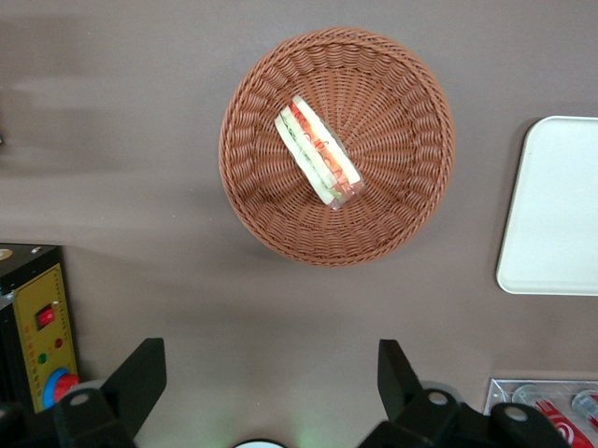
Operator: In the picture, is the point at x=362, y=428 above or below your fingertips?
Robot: In the picture, the point at x=362, y=428 is below the fingertips.
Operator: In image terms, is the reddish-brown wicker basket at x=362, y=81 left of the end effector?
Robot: No
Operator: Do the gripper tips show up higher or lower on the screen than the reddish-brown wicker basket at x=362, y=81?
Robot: The gripper tips are lower in the image.
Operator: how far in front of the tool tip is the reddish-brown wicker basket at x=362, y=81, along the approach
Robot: 13.2 in along the approach axis.
